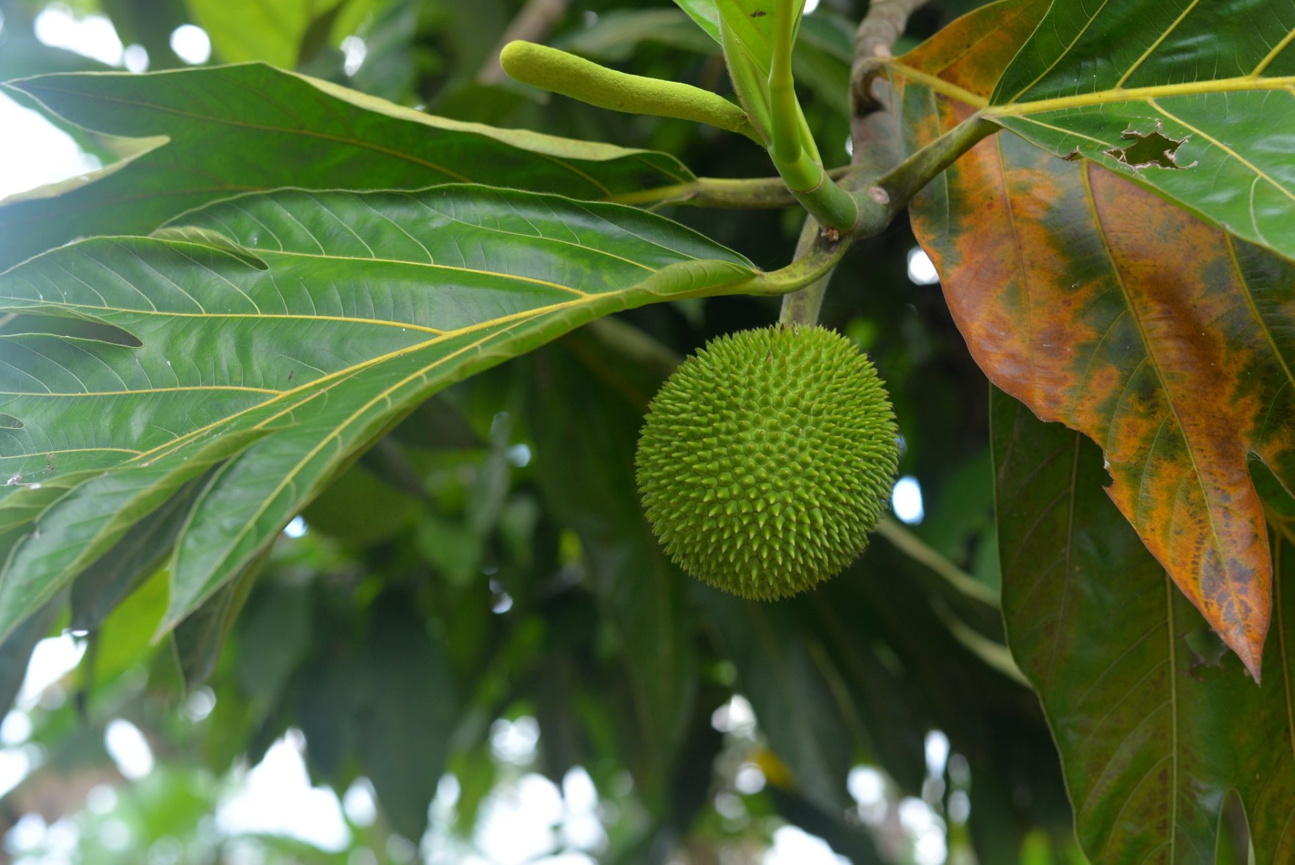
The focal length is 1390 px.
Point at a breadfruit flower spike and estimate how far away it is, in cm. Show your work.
Location: (620, 87)
Opposite edges: (499, 56), (758, 133)
Size in the image = √((758 − 499)² + (133 − 56)²) = 270 px
True size ≈ 10.9 cm
Depth = focal length × true size ÷ size in the image = 1390 × 10.9 ÷ 270 = 56.1 cm
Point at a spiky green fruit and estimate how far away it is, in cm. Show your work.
Location: (769, 460)
Opposite edges: (702, 579), (834, 333)
Size in the image = √((834 − 702)² + (579 − 333)²) = 279 px
True size ≈ 12.7 cm
Depth = focal length × true size ÷ size in the image = 1390 × 12.7 ÷ 279 = 63.3 cm
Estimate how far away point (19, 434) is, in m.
0.560
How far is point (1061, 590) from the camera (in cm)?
66.4
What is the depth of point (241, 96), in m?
0.695
